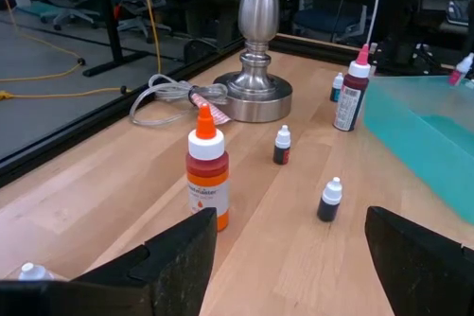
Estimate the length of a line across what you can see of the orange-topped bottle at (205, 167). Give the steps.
Actual span ~ 3.3 cm
Endpoints: (186, 167), (228, 167)
Apparent span = 228 - 186 = 42 px
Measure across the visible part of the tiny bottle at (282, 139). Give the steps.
Actual span ~ 4.9 cm
Endpoints: (280, 164), (284, 124)
Apparent span = sqrt((284 - 280)**2 + (164 - 124)**2) = 40 px
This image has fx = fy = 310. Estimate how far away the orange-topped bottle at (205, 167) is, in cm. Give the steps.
Depth = focal length * actual span / apparent span = 310 * 3.3 / 42 = 24.4 cm
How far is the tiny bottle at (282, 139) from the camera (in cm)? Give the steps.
Depth = focal length * actual span / apparent span = 310 * 4.9 / 40 = 38.0 cm
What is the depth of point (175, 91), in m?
0.46
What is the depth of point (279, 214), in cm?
31.1
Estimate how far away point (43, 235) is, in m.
0.27
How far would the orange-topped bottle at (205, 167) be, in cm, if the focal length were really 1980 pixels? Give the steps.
Depth = focal length * actual span / apparent span = 1980 * 3.3 / 42 = 155.6 cm
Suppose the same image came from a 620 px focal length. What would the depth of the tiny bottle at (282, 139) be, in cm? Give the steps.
Depth = focal length * actual span / apparent span = 620 * 4.9 / 40 = 76.0 cm
